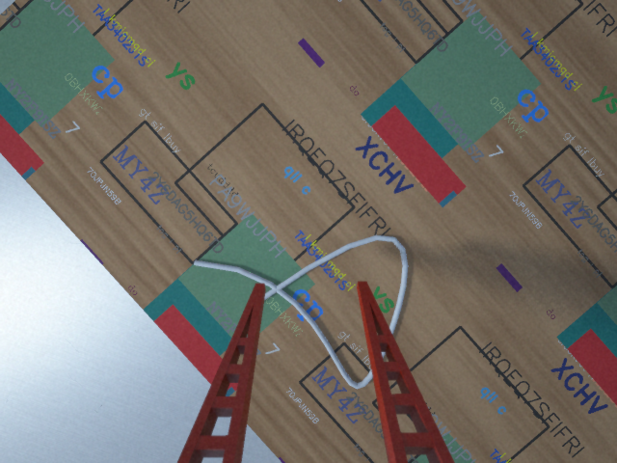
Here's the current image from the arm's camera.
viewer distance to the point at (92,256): 15.5 cm
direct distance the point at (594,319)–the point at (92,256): 29.6 cm
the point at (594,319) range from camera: 15.3 cm
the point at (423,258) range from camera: 15.3 cm
